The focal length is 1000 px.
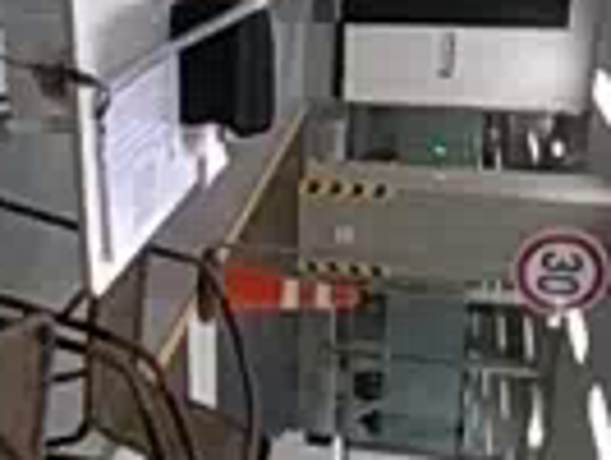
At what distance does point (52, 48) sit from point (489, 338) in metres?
8.824

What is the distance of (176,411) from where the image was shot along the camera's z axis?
81.86 inches

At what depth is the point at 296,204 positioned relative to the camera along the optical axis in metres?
8.610

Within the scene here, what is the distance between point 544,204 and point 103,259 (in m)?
7.371

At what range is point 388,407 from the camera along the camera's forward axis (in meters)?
11.304

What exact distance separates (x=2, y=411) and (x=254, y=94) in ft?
2.336

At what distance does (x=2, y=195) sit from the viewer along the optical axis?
8.662 feet

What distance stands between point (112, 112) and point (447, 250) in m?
7.355

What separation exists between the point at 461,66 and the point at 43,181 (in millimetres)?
7513

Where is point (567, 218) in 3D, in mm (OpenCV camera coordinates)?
(2066, -94, 8359)

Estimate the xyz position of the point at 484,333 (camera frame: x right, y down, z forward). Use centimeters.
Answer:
(189.3, 112.4, 1116.1)

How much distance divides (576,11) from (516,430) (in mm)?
4476

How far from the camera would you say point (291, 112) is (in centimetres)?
831.1

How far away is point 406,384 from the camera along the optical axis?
37.003 ft

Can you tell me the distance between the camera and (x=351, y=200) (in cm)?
854.1

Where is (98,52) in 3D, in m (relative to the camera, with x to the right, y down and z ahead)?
(-0.265, -0.225, 1.241)

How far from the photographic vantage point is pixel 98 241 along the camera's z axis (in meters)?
1.279

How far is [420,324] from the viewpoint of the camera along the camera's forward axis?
11.238 m
